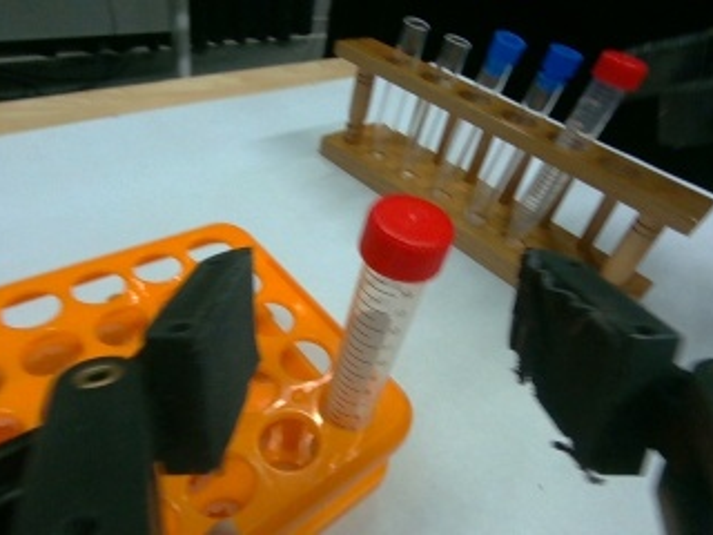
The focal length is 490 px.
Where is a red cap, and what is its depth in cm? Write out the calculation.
Pixel: (408, 228)
Opposite edges: (365, 225), (443, 251)
Apparent size = √((443 - 365)² + (251 - 225)²) = 82 px
True size ≈ 1.8 cm
Distance from the camera = focal length · true size / apparent size = 490 · 1.8 / 82 = 10.8 cm
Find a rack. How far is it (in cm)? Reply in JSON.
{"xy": [669, 206], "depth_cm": 22.4}
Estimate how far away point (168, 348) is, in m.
0.071
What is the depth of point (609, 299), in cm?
7.7
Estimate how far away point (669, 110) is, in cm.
19.5
